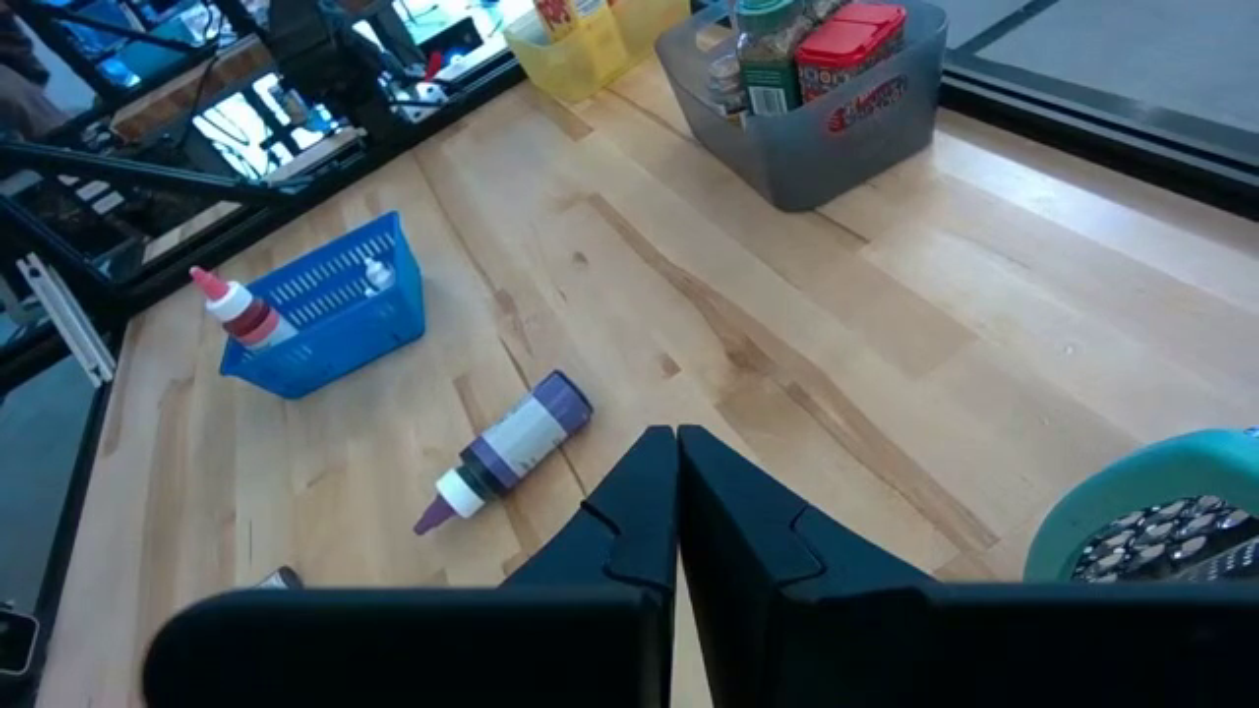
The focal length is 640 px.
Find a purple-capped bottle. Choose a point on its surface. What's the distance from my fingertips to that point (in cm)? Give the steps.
Where the fingertips would meet: pixel (692, 463), depth ≈ 10.9 cm
Purple-capped bottle: pixel (547, 415), depth ≈ 36.1 cm
Ahead = object depth - fingertip depth = 36.1 - 10.9 = 25.2 cm
Right of the fingertips ≈ -5.7 cm
Down from the fingertips ≈ 1.6 cm
Total distance = √(ahead² + right² + down²) = √(25.2² + (-5.7)² + 1.6²) = 25.9 cm
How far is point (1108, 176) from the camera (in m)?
0.368
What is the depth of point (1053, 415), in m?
0.292
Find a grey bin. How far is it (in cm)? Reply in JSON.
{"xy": [807, 154], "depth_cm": 40.0}
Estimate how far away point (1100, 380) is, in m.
0.295
